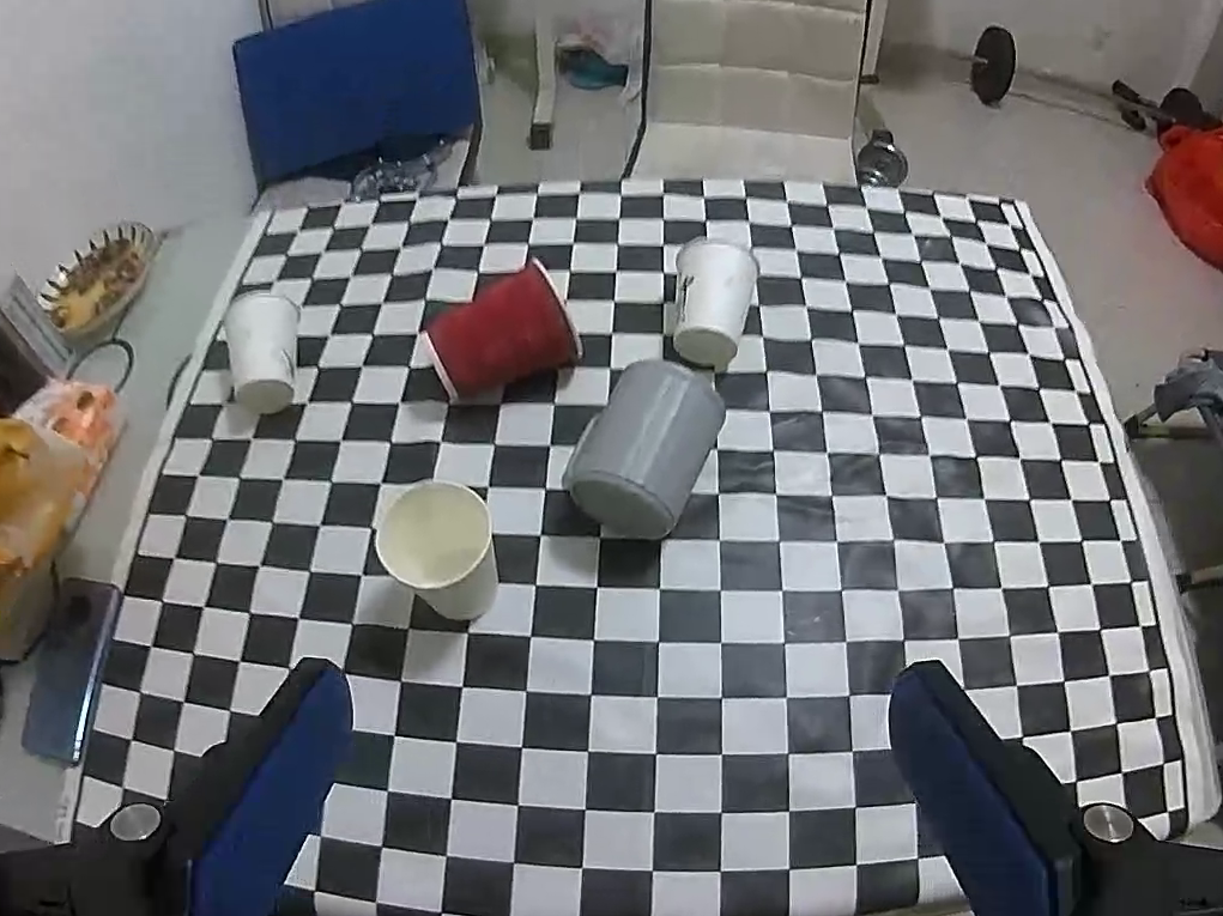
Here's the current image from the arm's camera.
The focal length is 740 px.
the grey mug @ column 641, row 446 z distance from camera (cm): 51.8
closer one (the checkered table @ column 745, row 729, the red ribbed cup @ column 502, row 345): checkered table
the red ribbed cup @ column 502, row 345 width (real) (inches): 3.2
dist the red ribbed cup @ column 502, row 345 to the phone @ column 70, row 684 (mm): 491
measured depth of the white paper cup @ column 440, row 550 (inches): 18.8
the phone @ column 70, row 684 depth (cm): 49.4
